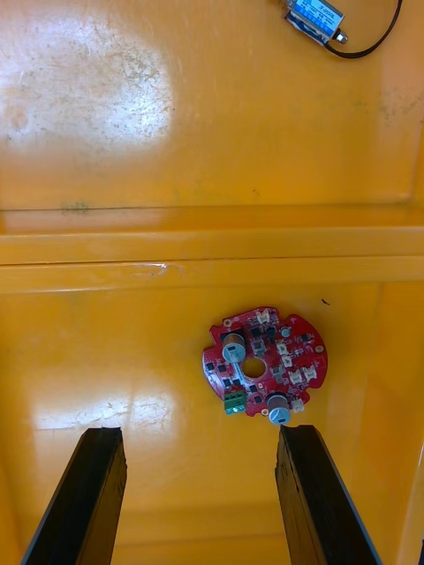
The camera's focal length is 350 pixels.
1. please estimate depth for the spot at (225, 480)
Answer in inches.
approx. 12 inches
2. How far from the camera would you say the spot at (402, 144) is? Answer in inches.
approx. 9 inches
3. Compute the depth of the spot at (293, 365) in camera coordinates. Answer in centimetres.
approx. 26 centimetres
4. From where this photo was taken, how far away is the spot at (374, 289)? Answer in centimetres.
approx. 25 centimetres
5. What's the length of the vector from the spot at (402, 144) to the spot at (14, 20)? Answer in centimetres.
approx. 25 centimetres
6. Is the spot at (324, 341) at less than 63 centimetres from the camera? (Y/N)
Y
